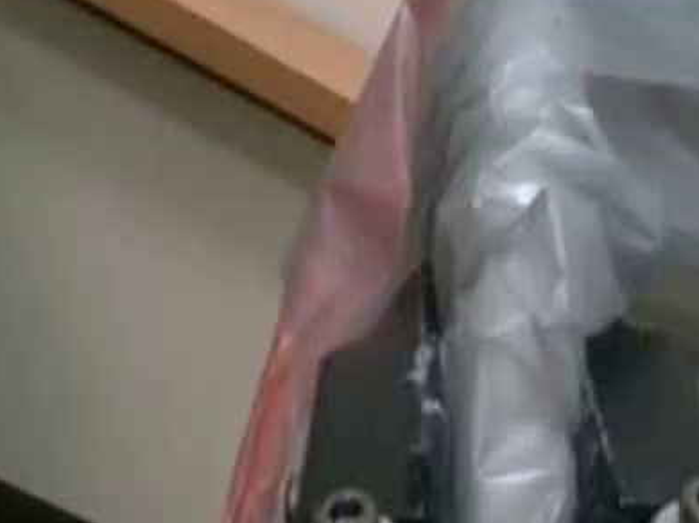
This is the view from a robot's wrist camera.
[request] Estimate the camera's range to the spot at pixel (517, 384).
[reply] 11.1 centimetres
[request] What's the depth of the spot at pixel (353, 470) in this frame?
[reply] 10.7 centimetres
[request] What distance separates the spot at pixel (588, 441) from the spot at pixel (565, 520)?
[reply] 0.8 centimetres
